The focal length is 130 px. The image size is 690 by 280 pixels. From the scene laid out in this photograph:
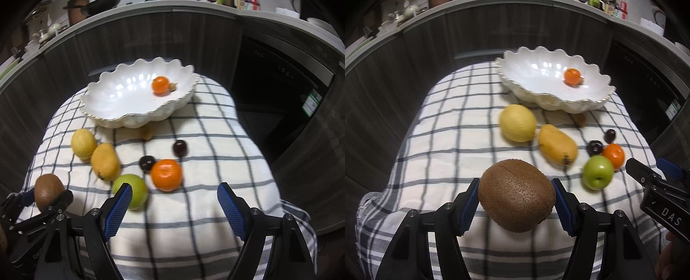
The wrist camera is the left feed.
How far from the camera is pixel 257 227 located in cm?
5.5

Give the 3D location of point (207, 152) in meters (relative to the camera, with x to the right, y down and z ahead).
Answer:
(0.058, 0.008, 0.231)

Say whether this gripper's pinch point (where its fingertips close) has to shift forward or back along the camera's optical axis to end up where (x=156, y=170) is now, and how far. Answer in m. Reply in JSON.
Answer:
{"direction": "forward", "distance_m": 0.050}

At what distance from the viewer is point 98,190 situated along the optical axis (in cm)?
18.8

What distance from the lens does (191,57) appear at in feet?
2.18

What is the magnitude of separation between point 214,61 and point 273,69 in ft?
1.26

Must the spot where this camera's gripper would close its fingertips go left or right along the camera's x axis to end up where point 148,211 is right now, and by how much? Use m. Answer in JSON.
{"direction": "left", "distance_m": 0.039}

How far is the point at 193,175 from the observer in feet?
0.68

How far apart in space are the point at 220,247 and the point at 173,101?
0.23m

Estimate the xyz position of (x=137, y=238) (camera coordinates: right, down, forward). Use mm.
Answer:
(-52, 126, 149)

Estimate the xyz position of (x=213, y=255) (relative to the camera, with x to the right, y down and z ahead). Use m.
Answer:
(0.053, 0.147, 0.132)

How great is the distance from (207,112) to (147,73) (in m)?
0.23

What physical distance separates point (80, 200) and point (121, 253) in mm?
114

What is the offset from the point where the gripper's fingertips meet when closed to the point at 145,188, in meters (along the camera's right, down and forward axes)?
(-0.039, 0.016, 0.034)

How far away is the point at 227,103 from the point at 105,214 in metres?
0.35

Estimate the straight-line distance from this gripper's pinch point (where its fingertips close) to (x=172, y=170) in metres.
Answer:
0.05

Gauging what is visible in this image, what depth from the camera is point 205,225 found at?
0.16m

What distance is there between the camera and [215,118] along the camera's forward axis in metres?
0.28

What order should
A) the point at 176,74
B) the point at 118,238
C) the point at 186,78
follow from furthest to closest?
the point at 176,74, the point at 186,78, the point at 118,238

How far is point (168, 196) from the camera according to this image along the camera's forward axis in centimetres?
18.7

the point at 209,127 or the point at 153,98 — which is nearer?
the point at 209,127

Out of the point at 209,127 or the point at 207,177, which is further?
the point at 209,127

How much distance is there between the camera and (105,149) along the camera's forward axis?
7.93 inches

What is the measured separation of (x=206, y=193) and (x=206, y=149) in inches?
3.22

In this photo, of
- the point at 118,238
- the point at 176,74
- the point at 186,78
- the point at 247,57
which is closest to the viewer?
the point at 118,238

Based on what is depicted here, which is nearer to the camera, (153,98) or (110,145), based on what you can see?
(110,145)

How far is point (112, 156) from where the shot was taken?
19.3 centimetres
